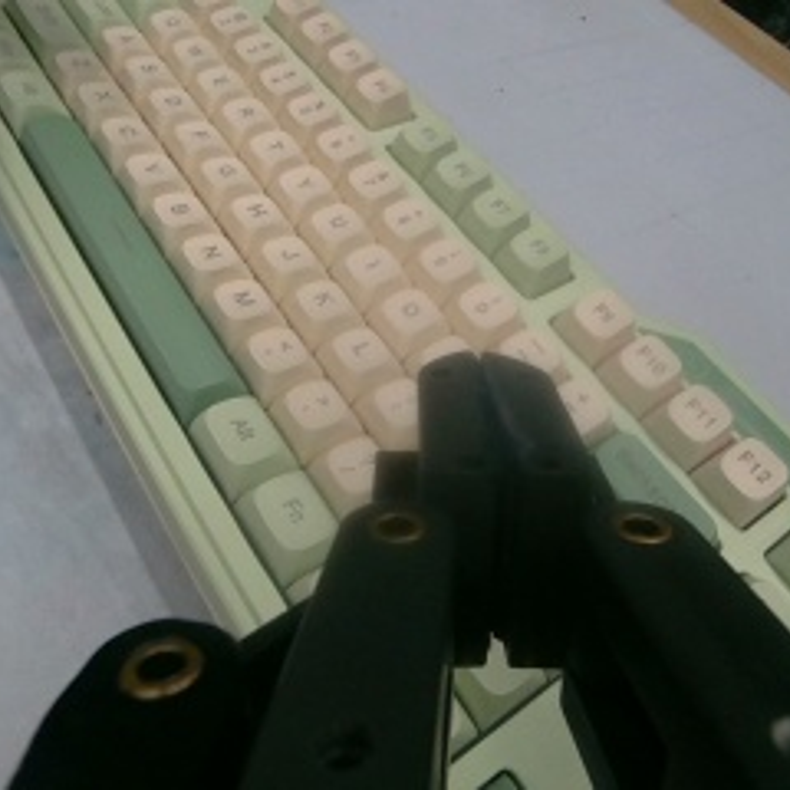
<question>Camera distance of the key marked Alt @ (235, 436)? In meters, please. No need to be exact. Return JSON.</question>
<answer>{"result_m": 0.16}</answer>
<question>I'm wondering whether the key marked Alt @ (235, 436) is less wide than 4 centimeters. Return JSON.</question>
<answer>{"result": true}</answer>
